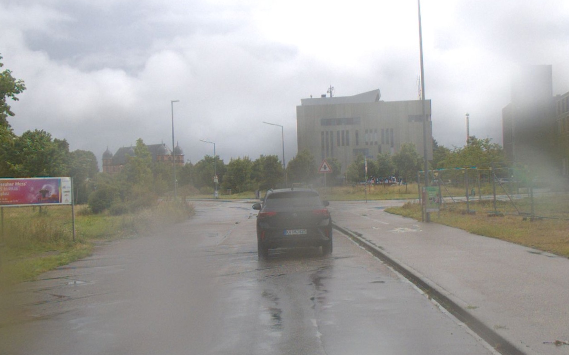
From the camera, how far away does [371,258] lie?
51.8 feet

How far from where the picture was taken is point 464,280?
11.2 metres

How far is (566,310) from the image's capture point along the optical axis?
27.2 ft

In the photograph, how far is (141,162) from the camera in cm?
5654

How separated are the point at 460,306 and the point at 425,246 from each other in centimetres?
785

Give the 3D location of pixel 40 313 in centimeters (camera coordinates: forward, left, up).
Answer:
(2256, 740, -396)

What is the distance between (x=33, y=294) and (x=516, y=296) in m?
7.51

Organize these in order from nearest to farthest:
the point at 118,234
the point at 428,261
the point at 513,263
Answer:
the point at 513,263 → the point at 428,261 → the point at 118,234

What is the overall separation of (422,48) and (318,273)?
43.0ft

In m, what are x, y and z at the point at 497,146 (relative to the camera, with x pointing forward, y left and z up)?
(78.67, -22.91, 3.18)

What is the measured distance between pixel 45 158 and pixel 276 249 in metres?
35.5

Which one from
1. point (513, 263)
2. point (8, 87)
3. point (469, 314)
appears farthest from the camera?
point (8, 87)

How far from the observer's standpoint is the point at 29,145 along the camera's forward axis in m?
47.9

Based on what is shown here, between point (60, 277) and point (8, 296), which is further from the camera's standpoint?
point (60, 277)

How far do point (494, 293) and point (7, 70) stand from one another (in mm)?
18737

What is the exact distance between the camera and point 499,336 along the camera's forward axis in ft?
24.4

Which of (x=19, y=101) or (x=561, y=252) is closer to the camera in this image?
(x=561, y=252)

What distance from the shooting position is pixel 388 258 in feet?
51.4

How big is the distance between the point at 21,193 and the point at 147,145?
114ft

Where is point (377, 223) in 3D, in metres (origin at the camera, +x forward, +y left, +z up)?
(27.61, -3.52, -1.64)

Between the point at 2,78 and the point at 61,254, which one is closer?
the point at 61,254

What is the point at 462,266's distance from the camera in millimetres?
12892

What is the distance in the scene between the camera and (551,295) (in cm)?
936
